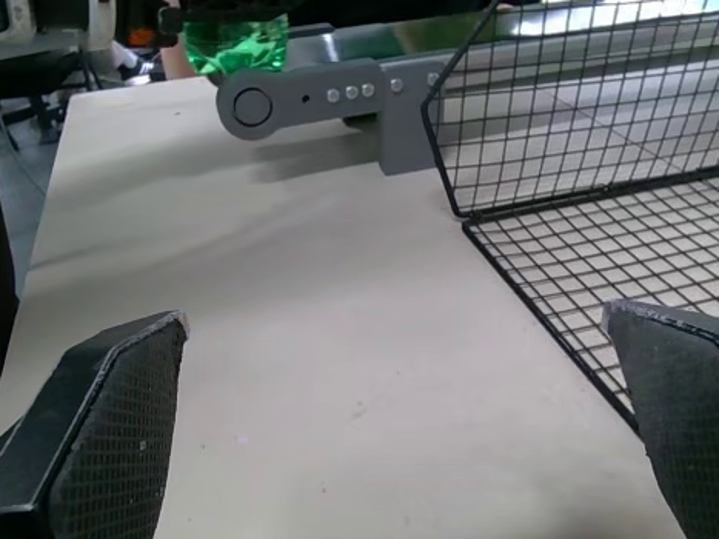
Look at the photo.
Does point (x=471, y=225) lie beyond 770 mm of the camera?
no
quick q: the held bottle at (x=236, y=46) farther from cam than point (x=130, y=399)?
yes
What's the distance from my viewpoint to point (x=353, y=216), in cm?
About 35.7 cm from the camera.
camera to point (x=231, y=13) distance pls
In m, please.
Somewhere near 0.314 m.
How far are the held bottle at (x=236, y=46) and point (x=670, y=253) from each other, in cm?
Roughly 24.8 cm in a straight line.
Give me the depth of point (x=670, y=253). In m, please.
Around 0.302 m.
